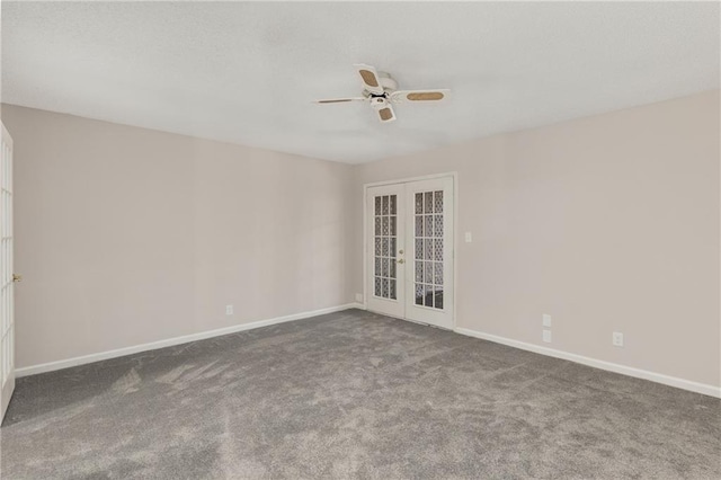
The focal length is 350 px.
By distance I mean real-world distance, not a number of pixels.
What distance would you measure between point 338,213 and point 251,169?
5.26 feet

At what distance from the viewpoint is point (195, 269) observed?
4.11 metres

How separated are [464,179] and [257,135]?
2.59 metres

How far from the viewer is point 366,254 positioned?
18.7ft

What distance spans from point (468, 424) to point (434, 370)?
92 centimetres

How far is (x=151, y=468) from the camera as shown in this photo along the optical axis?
1.89 meters

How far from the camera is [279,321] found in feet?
16.0

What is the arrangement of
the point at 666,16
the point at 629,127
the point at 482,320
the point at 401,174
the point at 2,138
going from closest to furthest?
the point at 666,16 < the point at 2,138 < the point at 629,127 < the point at 482,320 < the point at 401,174

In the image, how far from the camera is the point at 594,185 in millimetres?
3316

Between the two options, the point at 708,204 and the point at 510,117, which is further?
the point at 510,117

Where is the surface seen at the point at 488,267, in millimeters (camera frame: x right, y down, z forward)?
(1531, 331, 4148)

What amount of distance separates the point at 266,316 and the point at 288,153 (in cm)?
230

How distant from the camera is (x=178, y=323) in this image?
3.98 metres

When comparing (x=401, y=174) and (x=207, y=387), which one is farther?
(x=401, y=174)

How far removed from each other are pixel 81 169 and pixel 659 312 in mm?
5457

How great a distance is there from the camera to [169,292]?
154 inches

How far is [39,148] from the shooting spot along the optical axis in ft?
10.4

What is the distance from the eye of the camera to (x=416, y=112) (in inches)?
128

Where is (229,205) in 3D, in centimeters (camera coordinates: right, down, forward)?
(-166, -43, 438)

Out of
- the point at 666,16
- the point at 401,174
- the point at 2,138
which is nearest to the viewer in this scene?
the point at 666,16

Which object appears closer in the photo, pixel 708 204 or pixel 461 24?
pixel 461 24

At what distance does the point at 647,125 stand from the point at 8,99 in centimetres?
548

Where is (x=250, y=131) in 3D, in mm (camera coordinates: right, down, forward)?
(-1225, -1213, 3865)
